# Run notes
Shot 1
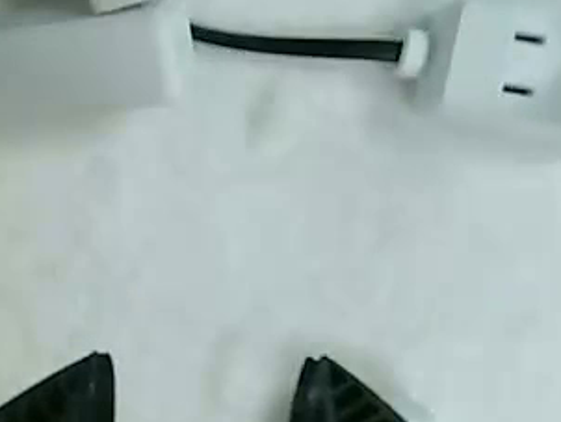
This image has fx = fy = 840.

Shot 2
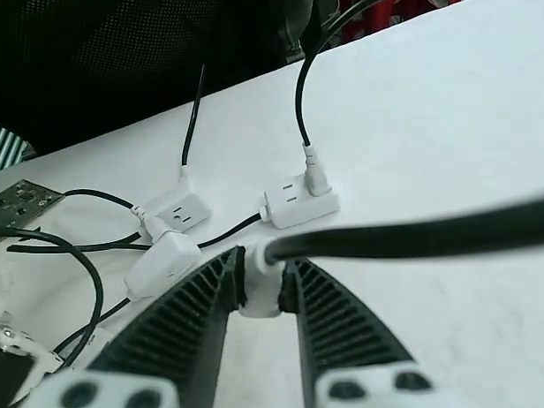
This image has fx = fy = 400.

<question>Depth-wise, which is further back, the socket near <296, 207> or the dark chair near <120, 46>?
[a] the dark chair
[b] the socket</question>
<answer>[a]</answer>
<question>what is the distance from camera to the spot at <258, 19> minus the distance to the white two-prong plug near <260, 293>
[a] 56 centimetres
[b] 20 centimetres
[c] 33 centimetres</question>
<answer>[c]</answer>
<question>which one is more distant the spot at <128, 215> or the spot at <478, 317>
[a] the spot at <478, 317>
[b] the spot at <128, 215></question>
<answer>[b]</answer>
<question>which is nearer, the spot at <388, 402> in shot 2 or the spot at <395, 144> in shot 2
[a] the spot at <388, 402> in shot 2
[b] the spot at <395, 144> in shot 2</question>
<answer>[a]</answer>
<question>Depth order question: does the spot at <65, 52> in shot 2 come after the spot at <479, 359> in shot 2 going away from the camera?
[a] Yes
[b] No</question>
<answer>[a]</answer>
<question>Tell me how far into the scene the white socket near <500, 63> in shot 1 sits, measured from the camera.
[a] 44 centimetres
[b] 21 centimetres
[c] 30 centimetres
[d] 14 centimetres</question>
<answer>[b]</answer>
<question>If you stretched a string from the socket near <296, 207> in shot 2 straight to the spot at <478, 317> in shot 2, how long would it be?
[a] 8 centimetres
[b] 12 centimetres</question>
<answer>[b]</answer>
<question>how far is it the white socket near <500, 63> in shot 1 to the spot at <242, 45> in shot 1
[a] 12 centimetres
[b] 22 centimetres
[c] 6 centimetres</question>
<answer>[c]</answer>
